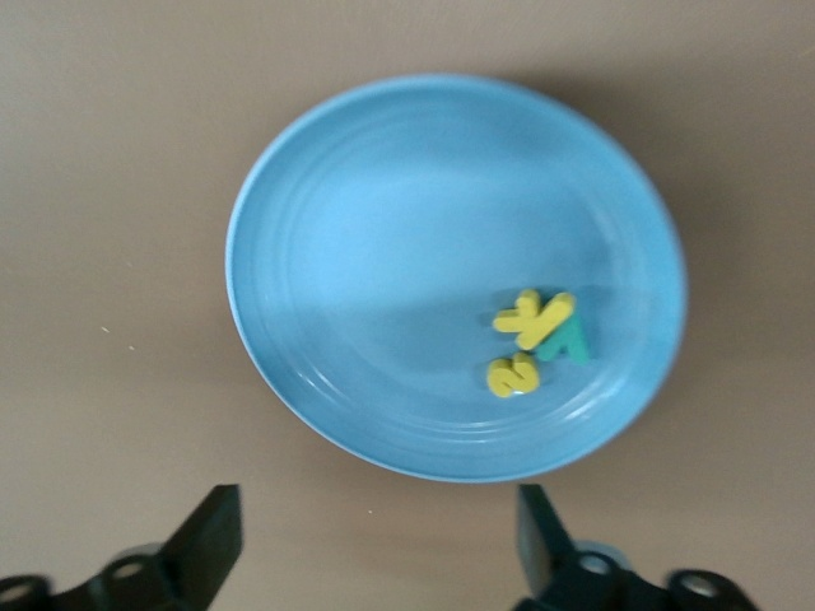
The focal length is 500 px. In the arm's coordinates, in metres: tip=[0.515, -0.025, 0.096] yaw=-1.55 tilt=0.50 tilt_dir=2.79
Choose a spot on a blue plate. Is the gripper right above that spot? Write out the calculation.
Blue plate: at (381, 229)
Going straight down, the gripper lands at: (427, 337)
Offset right in the picture ≈ -0.021 m
Offset up in the picture ≈ 0.054 m
Picture right, in the arm's axes = (cos(yaw), sin(yaw)) = (cos(-1.55), sin(-1.55)) = (0.021, -1.000)
Picture up, in the arm's axes = (-sin(yaw), cos(yaw)) = (1.000, 0.021)
Move = offset right × picture right + offset up × picture up = -0.021 × (0.021, -1.000) + 0.054 × (1.000, 0.021) = (0.054, 0.022) m
Target = tip + move = (0.515, -0.025) + (0.054, 0.022) = (0.569, -0.003) m
Distance to move = √(0.054² + 0.022²) = 0.058 m
Lined up (within 0.02 m)? 0.058 ≥ 0.02, so no
